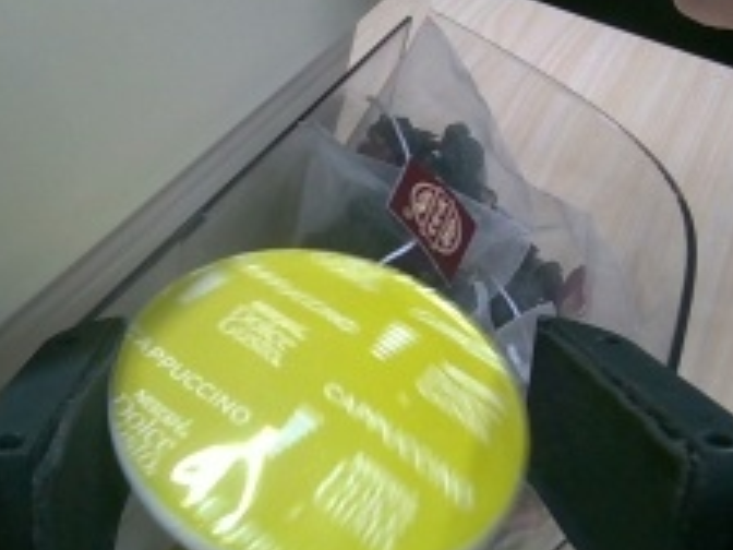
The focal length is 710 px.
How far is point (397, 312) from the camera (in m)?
0.092
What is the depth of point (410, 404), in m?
0.082
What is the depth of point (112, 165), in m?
0.099
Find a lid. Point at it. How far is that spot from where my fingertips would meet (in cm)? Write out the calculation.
Where the fingertips would meet: at (322, 371), depth ~ 11.4 cm
Lid: at (322, 414), depth ~ 8.0 cm
Ahead = object depth - fingertip depth = 8.0 - 11.4 = -3.4 cm
Right of the fingertips ~ -0.3 cm
Down from the fingertips ~ 0.3 cm
Straight-line distance = sqrt(ahead**2 + right**2 + down**2) = sqrt((-3.4)**2 + (-0.3)**2 + 0.3**2) = 3.4 cm
